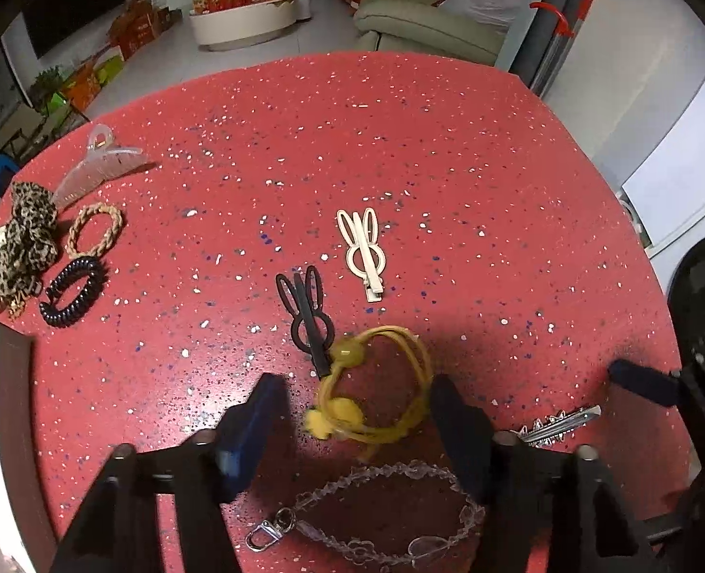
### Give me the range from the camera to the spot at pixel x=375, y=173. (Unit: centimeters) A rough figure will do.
Maybe 18 cm.

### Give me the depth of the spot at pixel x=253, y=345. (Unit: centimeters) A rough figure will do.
Roughly 13 cm.

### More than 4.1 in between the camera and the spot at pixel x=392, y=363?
Yes.

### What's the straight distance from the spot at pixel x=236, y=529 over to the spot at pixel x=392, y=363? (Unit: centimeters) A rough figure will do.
approx 11 cm

